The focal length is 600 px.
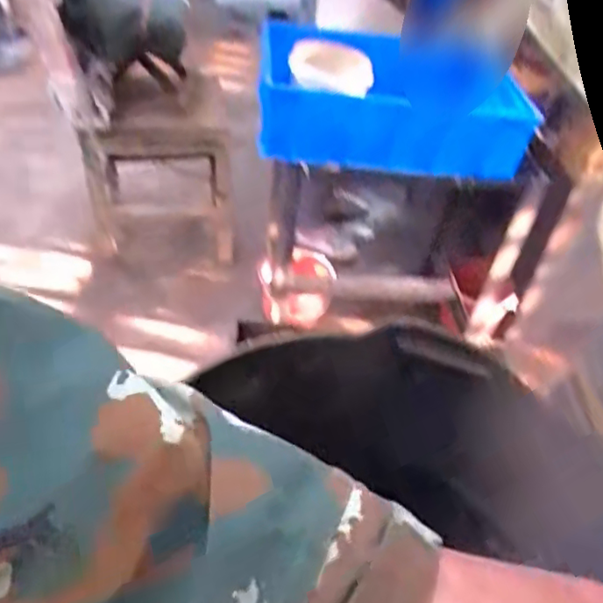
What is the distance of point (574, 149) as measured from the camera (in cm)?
140.2

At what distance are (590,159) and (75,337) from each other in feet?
4.707

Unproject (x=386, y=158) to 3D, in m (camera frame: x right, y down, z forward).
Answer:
(0.171, -0.290, 1.220)

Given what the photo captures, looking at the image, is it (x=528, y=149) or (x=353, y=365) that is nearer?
(x=353, y=365)

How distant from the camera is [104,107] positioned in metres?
1.618

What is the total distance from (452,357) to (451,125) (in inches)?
30.94

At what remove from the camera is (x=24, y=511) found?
20.4cm

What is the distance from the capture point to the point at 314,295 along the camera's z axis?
5.367 ft

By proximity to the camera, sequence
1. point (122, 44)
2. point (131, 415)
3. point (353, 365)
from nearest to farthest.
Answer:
point (131, 415) → point (353, 365) → point (122, 44)

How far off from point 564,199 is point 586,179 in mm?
75

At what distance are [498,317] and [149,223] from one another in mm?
1133

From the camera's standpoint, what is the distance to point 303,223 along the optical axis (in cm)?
191.2

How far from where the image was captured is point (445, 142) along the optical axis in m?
1.172

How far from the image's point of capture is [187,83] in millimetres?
1732

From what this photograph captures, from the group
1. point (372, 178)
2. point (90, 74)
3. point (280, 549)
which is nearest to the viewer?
point (280, 549)

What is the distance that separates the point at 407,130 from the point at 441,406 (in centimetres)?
79.9

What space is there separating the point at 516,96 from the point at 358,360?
822 mm

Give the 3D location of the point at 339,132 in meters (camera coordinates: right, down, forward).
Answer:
(0.076, -0.337, 1.202)

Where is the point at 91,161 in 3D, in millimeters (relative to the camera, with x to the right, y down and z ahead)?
(-613, -408, 1760)

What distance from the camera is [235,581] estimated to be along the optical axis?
0.193 metres

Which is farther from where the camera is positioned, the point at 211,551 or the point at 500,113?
the point at 500,113

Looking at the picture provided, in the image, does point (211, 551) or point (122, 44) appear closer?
point (211, 551)

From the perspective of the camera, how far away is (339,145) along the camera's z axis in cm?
122.9
